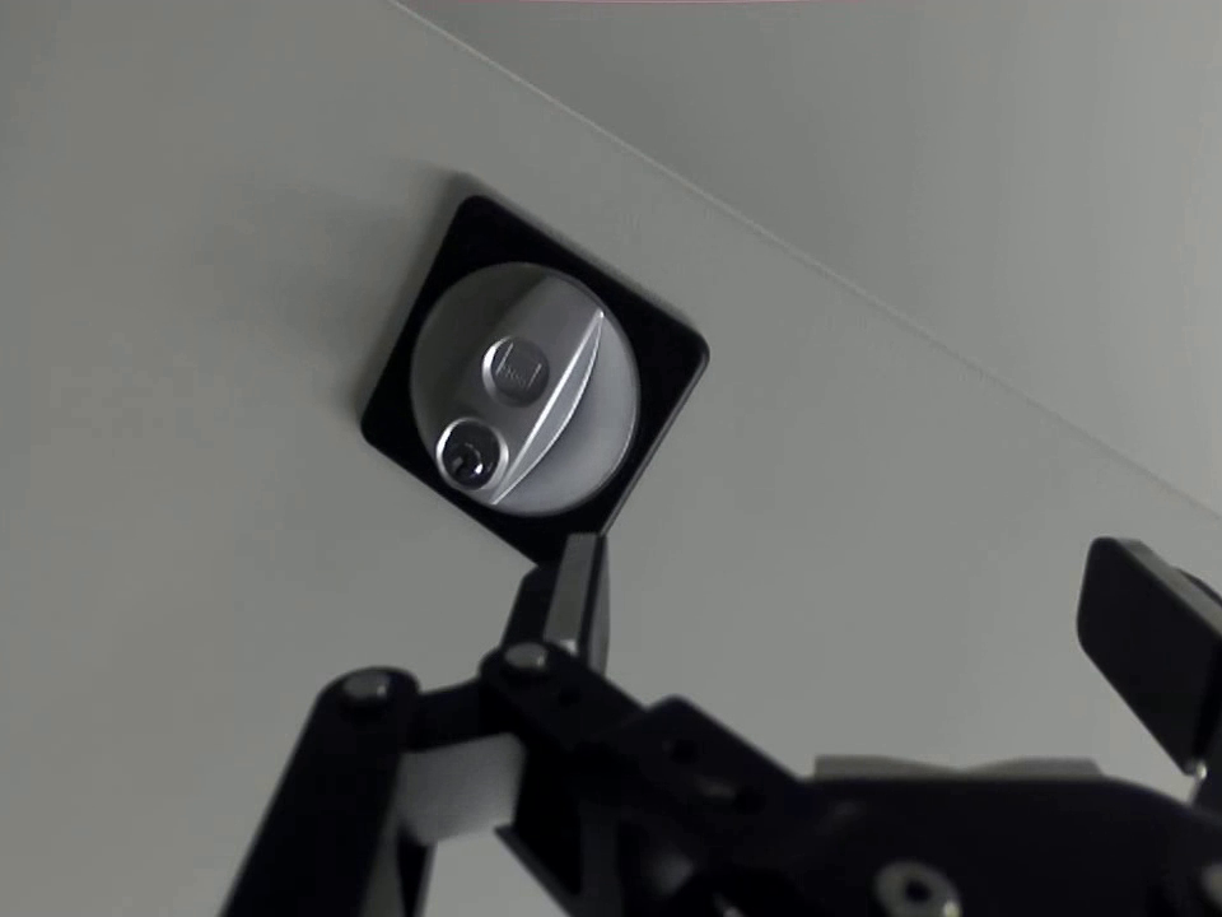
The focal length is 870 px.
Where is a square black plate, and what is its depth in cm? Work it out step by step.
Pixel: (493, 237)
Opposite edges: (408, 314), (645, 463)
Span in the image = √((645 - 408)² + (463 - 314)²) = 280 px
Actual span ≈ 8.4 cm
Distance = focal length · actual span / span in the image = 870 · 8.4 / 280 = 26.1 cm
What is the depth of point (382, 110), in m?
0.253
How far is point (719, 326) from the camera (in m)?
0.241
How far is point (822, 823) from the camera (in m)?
0.081
